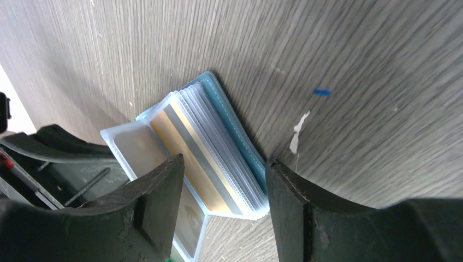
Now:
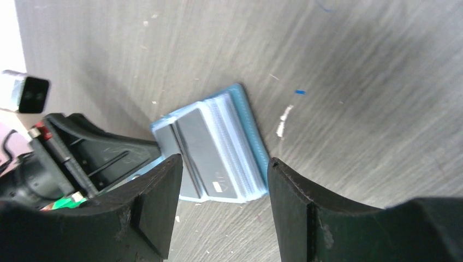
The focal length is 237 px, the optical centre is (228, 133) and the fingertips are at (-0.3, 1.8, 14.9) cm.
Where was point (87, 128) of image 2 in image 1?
[58, 145]
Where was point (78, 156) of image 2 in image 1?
[52, 181]
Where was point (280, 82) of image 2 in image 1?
[289, 76]
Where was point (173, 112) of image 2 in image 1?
[146, 111]
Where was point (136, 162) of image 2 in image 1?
[121, 180]
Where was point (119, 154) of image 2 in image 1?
[99, 172]
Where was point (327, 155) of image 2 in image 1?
[368, 182]
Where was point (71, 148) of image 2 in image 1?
[39, 174]
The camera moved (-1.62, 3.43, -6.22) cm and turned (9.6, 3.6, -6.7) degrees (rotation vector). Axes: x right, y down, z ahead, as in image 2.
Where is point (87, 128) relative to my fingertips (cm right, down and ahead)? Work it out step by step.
Same point in image 1: (58, 145)
Lens distortion: small
Without the rotation = (58, 145) rotated by (-9.6, -3.6, 6.7) degrees = (29, 165)
Disparity in x = 29 − 87 = -58 px
Pixels from centre = 29 − 228 = -199 px
Depth = (focal length × move right − pixels from centre × move ahead) ÷ disparity = (237 × (-1.62) − (-199) × (-6.22)) ÷ (-58) = (-383.94 − 1237.78) ÷ (-58) = -1621.72 ÷ (-58) = 28.0 cm
Right of the camera ≈ -16.9 cm
Down from the camera ≈ -0.6 cm
Offset = (right, down, depth) − fingertips = (-16.9, -0.6, 28.0) − (-0.3, 1.8, 14.9) = (-16.6, -2.4, 13.1) cm
Would the fingertips close on that exact spot? no
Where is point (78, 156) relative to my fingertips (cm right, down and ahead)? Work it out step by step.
Same point in image 1: (52, 181)
Lens distortion: small
Without the rotation = (52, 181) rotated by (-9.6, -3.6, 6.7) degrees = (12, 203)
Disparity in x = 12 − 78 = -66 px
Pixels from centre = 12 − 228 = -216 px
Depth = (focal length × move right − pixels from centre × move ahead) ÷ disparity = (237 × (-1.62) − (-216) × (-6.22)) ÷ (-66) = (-383.94 − 1343.52) ÷ (-66) = -1727.46 ÷ (-66) = 26.2 cm
Right of the camera ≈ -16.8 cm
Down from the camera ≈ 2.5 cm
Offset = (right, down, depth) − fingertips = (-16.8, 2.5, 26.2) − (-0.3, 1.8, 14.9) = (-16.5, 0.7, 11.3) cm
Would the fingertips close on that exact spot? no
